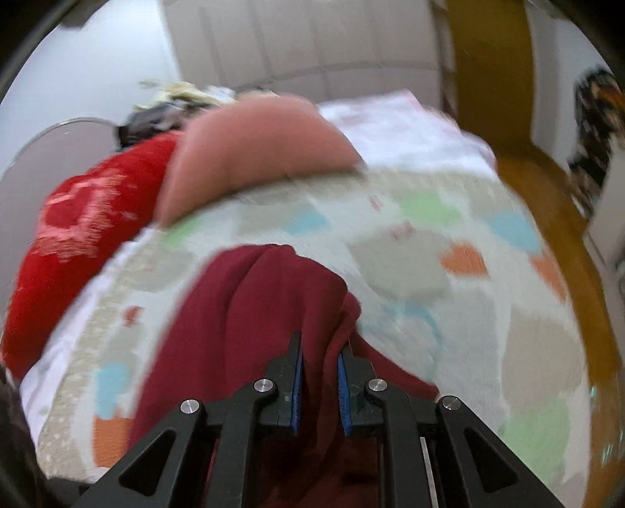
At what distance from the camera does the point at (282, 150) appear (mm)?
369mm
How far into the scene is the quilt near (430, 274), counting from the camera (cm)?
23cm
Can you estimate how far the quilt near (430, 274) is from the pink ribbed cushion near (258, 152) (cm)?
33cm
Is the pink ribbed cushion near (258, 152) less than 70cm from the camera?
Yes
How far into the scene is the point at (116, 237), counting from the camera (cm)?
42cm
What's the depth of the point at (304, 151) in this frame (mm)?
371mm
